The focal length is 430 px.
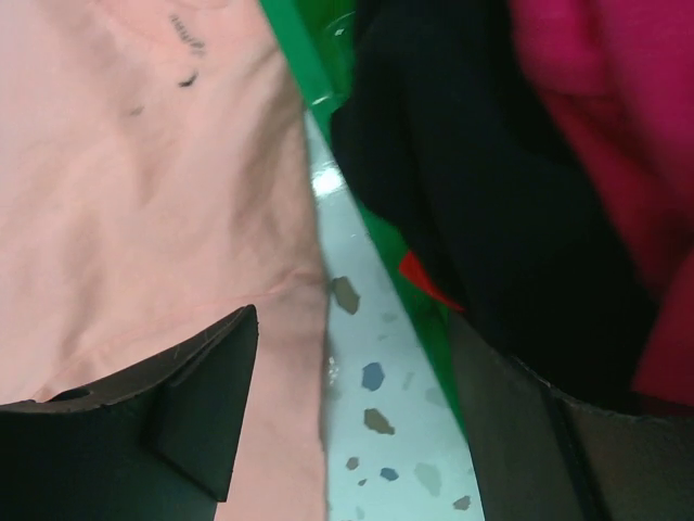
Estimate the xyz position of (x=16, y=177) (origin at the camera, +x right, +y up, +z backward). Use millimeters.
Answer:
(-183, 49, -228)

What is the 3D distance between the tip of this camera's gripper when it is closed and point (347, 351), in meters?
0.079

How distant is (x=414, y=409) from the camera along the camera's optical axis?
0.225 m

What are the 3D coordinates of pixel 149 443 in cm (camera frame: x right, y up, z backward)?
(-3.5, -3.0, -7.2)

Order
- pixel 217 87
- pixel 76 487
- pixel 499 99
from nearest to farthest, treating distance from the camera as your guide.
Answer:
pixel 76 487
pixel 499 99
pixel 217 87

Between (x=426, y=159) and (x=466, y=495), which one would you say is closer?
(x=426, y=159)

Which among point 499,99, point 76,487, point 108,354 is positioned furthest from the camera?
point 108,354

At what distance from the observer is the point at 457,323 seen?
0.139 meters

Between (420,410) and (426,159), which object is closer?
(426,159)

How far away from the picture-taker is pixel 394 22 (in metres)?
0.089

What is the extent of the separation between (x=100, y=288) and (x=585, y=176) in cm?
23.9

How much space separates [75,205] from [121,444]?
20.9 cm

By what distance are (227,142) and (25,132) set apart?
11.1 cm

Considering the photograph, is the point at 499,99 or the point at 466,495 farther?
the point at 466,495

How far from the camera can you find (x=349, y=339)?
0.731 ft

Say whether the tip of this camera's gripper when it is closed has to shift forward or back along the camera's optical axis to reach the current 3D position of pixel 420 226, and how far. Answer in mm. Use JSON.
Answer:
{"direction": "back", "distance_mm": 42}

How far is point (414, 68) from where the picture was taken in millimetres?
89

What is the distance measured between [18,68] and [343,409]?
9.67 inches

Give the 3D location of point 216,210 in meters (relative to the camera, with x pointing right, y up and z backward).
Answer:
(-0.072, 0.029, -0.219)

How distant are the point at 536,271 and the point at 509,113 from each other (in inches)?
1.36

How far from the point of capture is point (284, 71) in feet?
0.673

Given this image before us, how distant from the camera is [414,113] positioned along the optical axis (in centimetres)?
9.2

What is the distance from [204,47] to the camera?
8.18 inches

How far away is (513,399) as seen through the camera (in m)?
0.090

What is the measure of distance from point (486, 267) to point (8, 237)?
0.859ft

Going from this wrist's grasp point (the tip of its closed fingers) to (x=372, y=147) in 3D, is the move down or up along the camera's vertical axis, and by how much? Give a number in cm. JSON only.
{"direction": "up", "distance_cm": 4.6}

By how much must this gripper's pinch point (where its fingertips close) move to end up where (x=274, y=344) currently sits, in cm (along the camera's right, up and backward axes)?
(-4.2, -2.3, -7.8)
